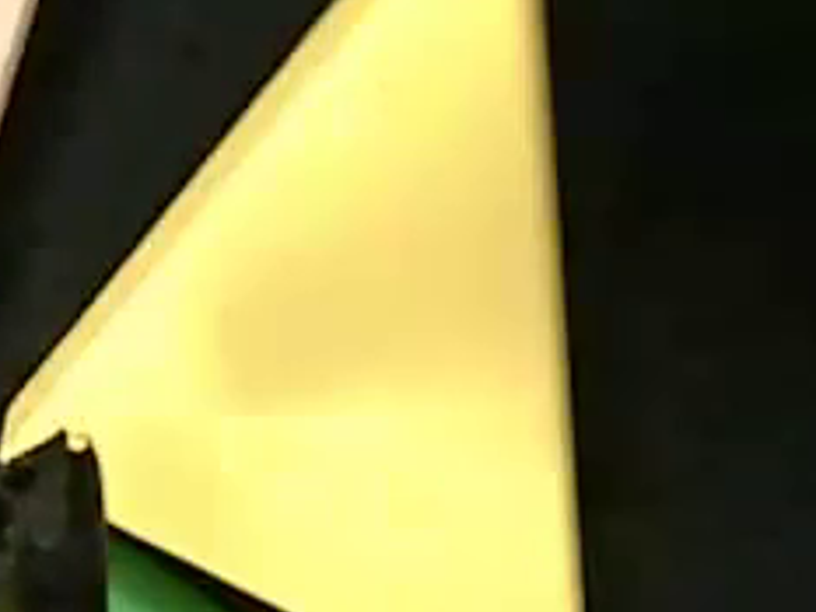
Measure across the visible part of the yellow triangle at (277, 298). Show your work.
True span ≈ 4.2 cm
Edges: (88, 310), (563, 281)
Apparent span = √((563 − 88)² + (310 − 281)²) = 476 px
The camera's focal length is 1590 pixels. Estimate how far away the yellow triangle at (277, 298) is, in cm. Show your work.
Distance = focal length × true span / apparent span = 1590 × 4.2 / 476 = 14.0 cm
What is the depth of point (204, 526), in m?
0.15
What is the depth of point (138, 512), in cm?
15.2
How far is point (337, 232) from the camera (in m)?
0.13
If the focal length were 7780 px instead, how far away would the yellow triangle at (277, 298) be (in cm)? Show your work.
Distance = focal length × true span / apparent span = 7780 × 4.2 / 476 = 68.6 cm
